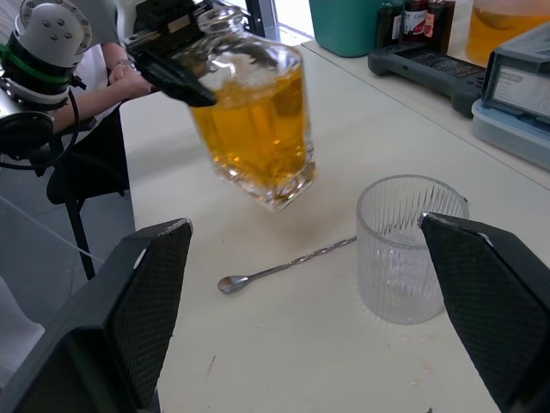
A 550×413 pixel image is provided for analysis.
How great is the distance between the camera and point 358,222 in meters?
0.218

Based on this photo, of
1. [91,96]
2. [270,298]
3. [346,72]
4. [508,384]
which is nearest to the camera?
[508,384]

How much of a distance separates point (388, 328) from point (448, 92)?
0.334 m

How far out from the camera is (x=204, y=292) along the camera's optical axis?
0.988 ft

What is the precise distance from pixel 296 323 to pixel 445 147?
0.925 feet

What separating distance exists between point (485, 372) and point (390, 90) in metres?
0.513

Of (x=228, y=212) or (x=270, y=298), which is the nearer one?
(x=270, y=298)

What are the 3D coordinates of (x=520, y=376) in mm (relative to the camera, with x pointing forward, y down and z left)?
(64, 33, -47)

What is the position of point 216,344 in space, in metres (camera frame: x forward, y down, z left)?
(0.264, 0.112, 0.045)

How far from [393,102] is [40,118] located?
44.6 cm

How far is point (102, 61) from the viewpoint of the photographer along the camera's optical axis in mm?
907

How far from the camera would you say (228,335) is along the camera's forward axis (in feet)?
0.880

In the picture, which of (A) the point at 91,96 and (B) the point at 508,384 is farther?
(A) the point at 91,96

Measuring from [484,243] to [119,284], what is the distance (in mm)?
76

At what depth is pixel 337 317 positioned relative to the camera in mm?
267

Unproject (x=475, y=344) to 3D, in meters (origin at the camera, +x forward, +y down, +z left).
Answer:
(0.077, 0.033, -0.047)

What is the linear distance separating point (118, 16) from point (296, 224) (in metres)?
0.233

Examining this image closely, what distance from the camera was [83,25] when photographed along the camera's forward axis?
304 millimetres

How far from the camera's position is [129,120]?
1.929ft

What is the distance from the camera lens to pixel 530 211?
0.313m

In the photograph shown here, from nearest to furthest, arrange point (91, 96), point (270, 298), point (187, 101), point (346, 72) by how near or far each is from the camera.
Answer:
point (187, 101)
point (270, 298)
point (346, 72)
point (91, 96)

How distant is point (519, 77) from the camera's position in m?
0.339
